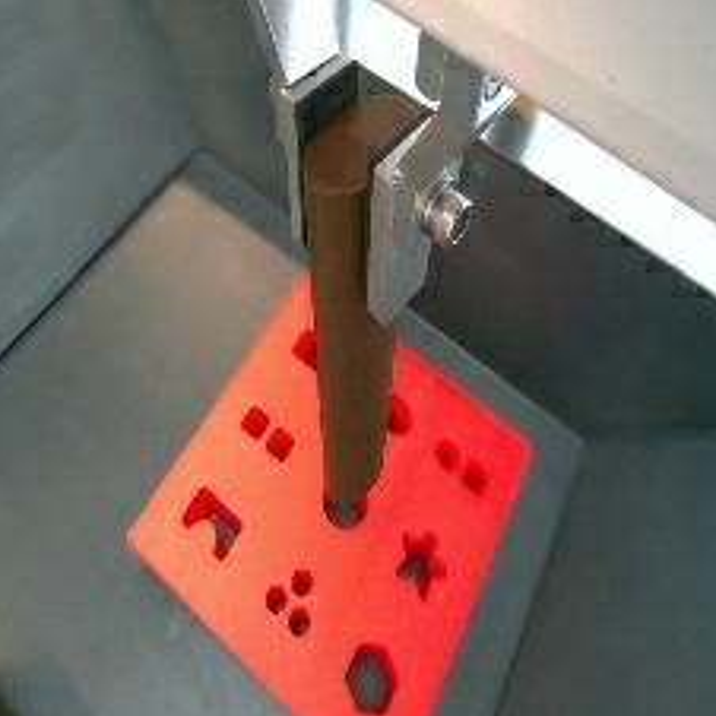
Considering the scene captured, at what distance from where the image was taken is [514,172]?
403 mm

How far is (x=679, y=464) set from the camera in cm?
40.6

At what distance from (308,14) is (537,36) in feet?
0.225

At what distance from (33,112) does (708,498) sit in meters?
0.643

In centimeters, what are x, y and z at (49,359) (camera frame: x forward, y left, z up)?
(46.0, 29.9, -0.1)

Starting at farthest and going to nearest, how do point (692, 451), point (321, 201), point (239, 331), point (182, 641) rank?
1. point (239, 331)
2. point (692, 451)
3. point (182, 641)
4. point (321, 201)

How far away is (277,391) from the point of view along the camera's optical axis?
16.26 inches

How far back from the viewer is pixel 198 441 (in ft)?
1.278

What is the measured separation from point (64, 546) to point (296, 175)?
0.381 m

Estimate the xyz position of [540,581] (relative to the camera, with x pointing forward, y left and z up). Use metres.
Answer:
(0.422, -0.152, -0.140)

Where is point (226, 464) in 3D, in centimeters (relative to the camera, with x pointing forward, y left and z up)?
(38.5, 10.4, -6.3)

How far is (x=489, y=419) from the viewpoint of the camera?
42.0cm

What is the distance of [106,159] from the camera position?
0.511 meters

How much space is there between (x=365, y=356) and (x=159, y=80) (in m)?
0.503

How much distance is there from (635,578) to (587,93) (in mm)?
380

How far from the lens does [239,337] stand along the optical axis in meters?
0.487

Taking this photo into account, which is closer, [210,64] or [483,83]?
[483,83]

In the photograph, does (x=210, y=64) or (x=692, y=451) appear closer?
(x=692, y=451)

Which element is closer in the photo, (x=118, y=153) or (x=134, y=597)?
(x=134, y=597)

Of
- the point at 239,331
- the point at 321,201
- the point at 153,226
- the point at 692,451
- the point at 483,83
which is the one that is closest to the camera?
the point at 483,83

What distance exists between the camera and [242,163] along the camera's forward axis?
21.64 inches

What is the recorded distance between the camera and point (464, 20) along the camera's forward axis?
77 millimetres

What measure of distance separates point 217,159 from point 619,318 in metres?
0.436
